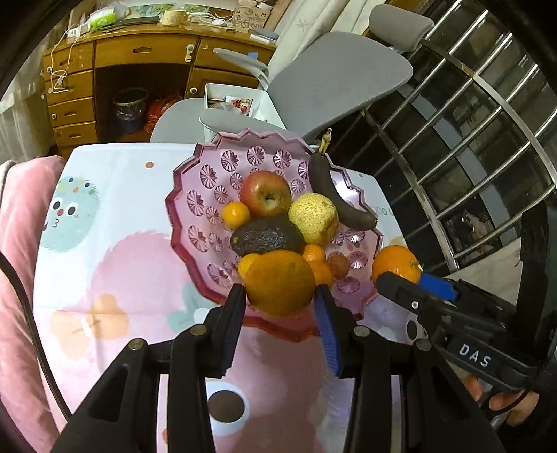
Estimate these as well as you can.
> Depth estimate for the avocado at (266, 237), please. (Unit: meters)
0.228 meters
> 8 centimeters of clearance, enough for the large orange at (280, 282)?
yes
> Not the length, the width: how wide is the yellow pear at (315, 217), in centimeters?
5.3 centimeters
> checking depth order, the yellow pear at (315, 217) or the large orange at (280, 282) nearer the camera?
the large orange
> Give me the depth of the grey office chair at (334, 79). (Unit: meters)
0.468 meters
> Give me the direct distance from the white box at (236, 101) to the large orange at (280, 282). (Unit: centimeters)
79.8 centimeters
